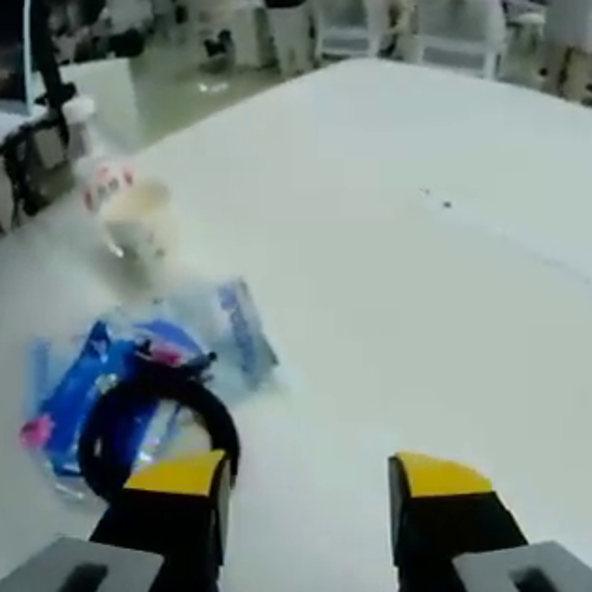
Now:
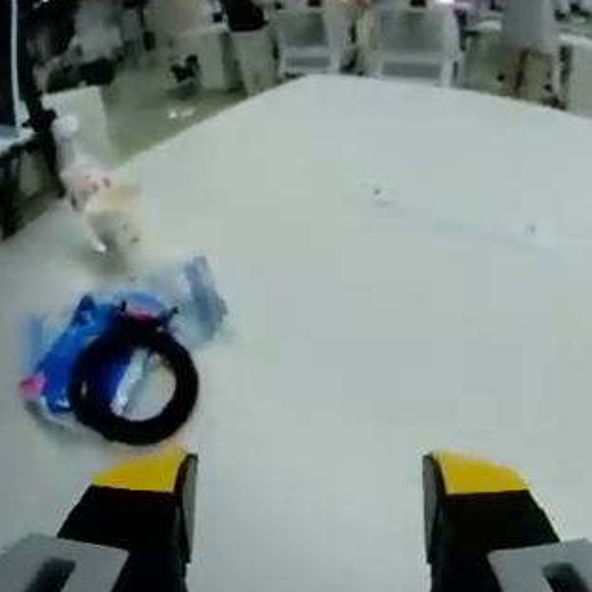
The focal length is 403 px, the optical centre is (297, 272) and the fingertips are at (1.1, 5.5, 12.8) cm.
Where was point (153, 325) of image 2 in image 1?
[184, 373]
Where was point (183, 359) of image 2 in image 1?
[220, 415]
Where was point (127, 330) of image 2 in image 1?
[151, 378]
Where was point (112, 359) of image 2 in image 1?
[133, 412]
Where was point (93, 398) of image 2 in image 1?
[109, 460]
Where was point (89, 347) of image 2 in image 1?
[105, 395]
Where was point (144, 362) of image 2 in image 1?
[171, 418]
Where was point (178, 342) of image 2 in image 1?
[213, 393]
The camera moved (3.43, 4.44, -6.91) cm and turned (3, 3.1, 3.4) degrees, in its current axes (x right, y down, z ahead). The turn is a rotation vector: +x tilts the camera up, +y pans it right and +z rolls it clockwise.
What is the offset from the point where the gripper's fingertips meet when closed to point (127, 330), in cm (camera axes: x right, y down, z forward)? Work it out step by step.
In image 1: (151, 378)
Lens distortion: large, but it mostly cancels out here
With the camera's turn undone = (151, 378) rotated by (-3, -3.1, -3.4) degrees = (131, 413)
Shift in y = 413 - 330 = 83 px
Pixels from centre = 413 - 272 = 141 px
Depth = (focal length * move down - pixels from centre * move ahead) / shift = (403 * 4.44 - 141 * (-6.91)) / 83 = (1789.32 - (-974.31)) / 83 = 2763.63 / 83 = 33.3 cm
Right of the camera: about -15.2 cm
Down from the camera: about 5.2 cm
From the fingertips = (right, down, depth) - fingertips = (-15.2, 5.2, 33.3) - (1.1, 5.5, 12.8) = (-16.3, -0.3, 20.5) cm
Between the fingers? no
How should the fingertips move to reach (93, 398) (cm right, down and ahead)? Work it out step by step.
In image 1: (109, 460)
Lens distortion: too large to triangulate
Estimated depth: about 27.6 cm
Right of the camera: about -16.1 cm
Down from the camera: about 10.0 cm
From the fingertips = (right, down, depth) - fingertips = (-16.1, 10.0, 27.6) - (1.1, 5.5, 12.8) = (-17.2, 4.5, 14.8) cm
Between the fingers? no
